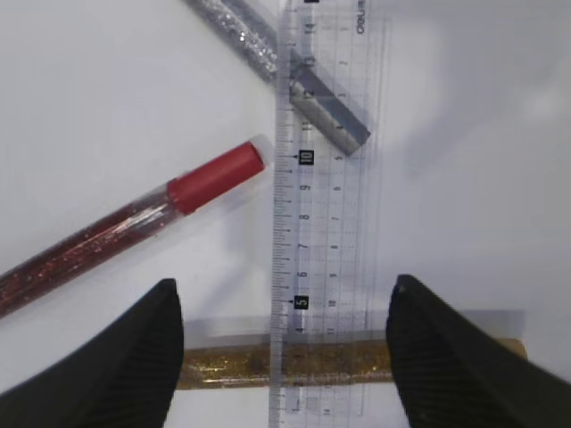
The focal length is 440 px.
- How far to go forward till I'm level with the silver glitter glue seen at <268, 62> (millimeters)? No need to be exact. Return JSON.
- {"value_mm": 50}
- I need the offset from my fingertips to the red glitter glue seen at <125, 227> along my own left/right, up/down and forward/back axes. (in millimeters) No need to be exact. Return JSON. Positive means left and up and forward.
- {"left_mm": 54, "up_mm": 0, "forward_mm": 37}
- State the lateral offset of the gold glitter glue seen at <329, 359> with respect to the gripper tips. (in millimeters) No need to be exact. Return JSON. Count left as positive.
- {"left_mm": -17}
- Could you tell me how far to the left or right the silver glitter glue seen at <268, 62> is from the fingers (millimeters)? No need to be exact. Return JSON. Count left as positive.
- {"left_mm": 4}
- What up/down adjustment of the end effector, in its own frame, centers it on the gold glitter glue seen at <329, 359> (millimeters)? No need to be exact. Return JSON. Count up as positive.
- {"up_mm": -45}
